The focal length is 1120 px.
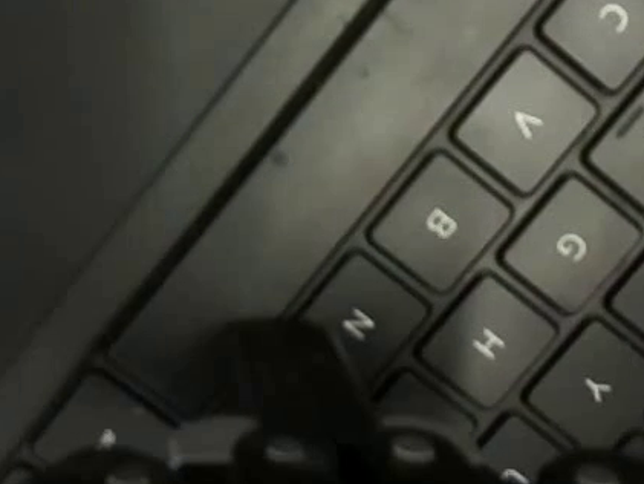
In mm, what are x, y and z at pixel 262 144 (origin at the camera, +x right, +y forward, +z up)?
(-9, 165, 14)

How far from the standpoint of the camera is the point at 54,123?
155 millimetres

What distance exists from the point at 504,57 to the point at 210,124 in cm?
4.4

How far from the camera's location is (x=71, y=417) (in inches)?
6.47

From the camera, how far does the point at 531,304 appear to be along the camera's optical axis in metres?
0.18

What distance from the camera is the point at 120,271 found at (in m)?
0.16

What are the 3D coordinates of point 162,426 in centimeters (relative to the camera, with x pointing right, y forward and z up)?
(-2.4, 16.8, -2.8)

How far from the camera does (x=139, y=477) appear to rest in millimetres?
119

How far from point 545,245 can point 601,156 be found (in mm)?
15

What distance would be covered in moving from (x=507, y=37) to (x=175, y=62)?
0.157ft

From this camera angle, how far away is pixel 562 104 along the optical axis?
175mm

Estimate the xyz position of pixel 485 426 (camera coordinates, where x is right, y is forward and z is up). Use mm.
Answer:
(24, 183, -29)

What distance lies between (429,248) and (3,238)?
0.207ft

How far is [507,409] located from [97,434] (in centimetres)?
6.4

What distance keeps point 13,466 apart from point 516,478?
0.08 metres

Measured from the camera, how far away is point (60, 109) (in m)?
0.15

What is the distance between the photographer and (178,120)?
160 mm

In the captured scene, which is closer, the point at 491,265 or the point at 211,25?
the point at 211,25

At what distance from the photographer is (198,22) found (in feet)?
0.52
